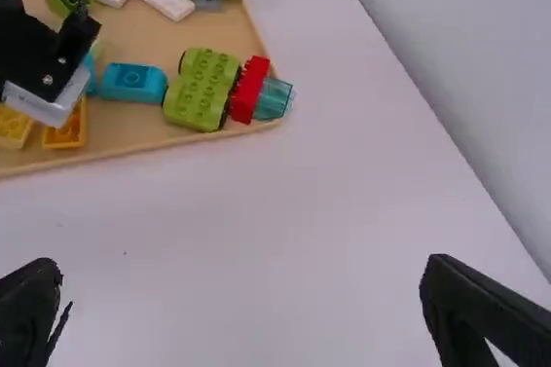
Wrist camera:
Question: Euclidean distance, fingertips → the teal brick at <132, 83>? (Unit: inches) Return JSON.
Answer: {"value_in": 12.0}

